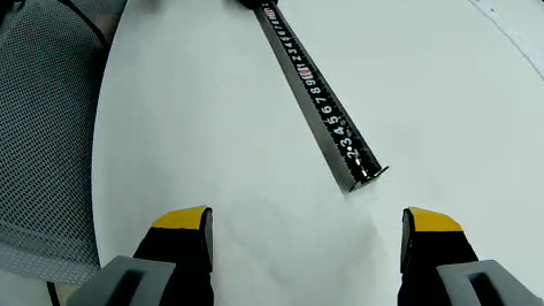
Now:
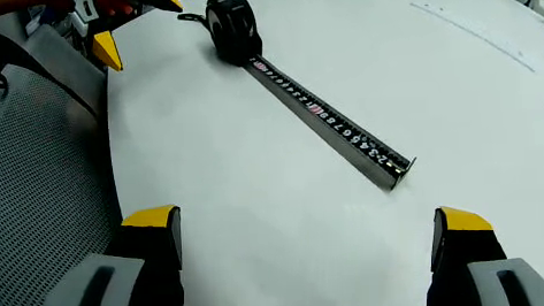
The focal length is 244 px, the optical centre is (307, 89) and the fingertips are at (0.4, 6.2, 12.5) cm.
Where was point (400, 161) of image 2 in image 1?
[371, 163]
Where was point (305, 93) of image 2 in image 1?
[301, 53]
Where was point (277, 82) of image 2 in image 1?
[279, 33]
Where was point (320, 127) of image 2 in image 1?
[302, 94]
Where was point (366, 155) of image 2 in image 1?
[335, 143]
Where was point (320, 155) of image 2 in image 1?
[293, 127]
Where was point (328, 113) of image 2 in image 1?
[316, 81]
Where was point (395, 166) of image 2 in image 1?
[362, 166]
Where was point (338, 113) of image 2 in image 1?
[326, 84]
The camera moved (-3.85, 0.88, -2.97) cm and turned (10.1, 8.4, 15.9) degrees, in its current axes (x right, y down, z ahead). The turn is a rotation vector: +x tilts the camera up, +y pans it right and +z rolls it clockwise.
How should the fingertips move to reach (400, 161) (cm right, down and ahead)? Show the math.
Match in image 1: (371, 163)
Lens distortion: too large to triangulate
Estimated depth ≈ 18.3 cm
Right of the camera ≈ 7.6 cm
Down from the camera ≈ 5.8 cm
From the fingertips = (right, down, depth) - fingertips = (7.6, 5.8, 18.3) - (0.4, 6.2, 12.5) = (7.2, -0.4, 5.8) cm
Would the fingertips close on that exact spot? no
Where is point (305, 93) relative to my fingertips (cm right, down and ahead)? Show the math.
Match in image 1: (301, 53)
Lens distortion: small
Corrected for the turn = (301, 53) rotated by (-10.1, -8.4, -15.9) degrees = (262, 104)
Shift in x = 262 - 305 = -43 px
Pixels from centre = 262 - 307 = -45 px
Depth = (focal length × move right - pixels from centre × move ahead) / shift = (244 × (-3.85) - (-45) × (-2.97)) / (-43) = (-939.4 - 133.65) / (-43) = -1073.05 / (-43) = 25.0 cm
Right of the camera = (x - centre x) × depth / focal length = (305 - 307) × 25.0 / 244 = -0.2 cm
Down from the camera = (y - centre y) × depth / focal length = (93 - 89) × 25.0 / 244 = 0.4 cm
From the fingertips = (right, down, depth) - fingertips = (-0.2, 0.4, 25.0) - (0.4, 6.2, 12.5) = (-0.6, -5.8, 12.5) cm
Would the fingertips close on that exact spot? no
